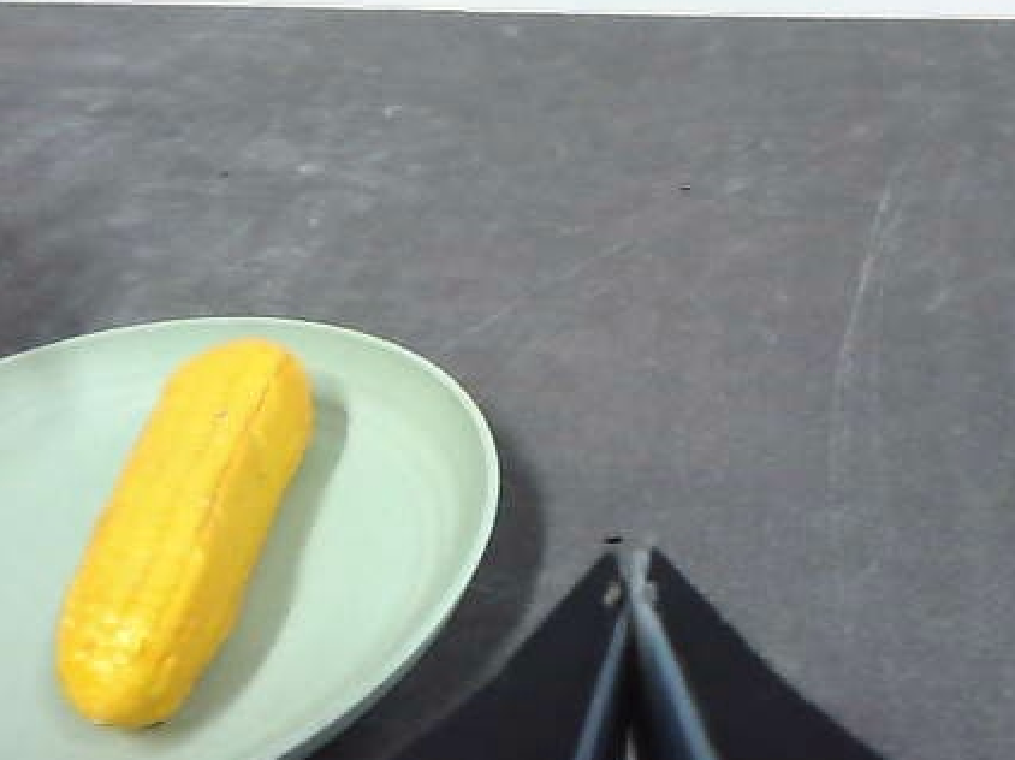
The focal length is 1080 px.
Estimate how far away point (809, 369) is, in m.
0.38
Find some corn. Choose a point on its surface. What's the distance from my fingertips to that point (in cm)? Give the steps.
Where the fingertips would meet: pixel (631, 578), depth ≈ 13.4 cm
Corn: pixel (157, 590), depth ≈ 24.6 cm
Forward = object depth - fingertip depth = 24.6 - 13.4 = 11.2 cm
Right of the fingertips ≈ -10.7 cm
Down from the fingertips ≈ 2.4 cm
Distance = √(forward² + right² + down²) = √(11.2² + (-10.7)² + 2.4²) = 15.7 cm
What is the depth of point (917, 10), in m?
0.73
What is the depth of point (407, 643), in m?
0.25
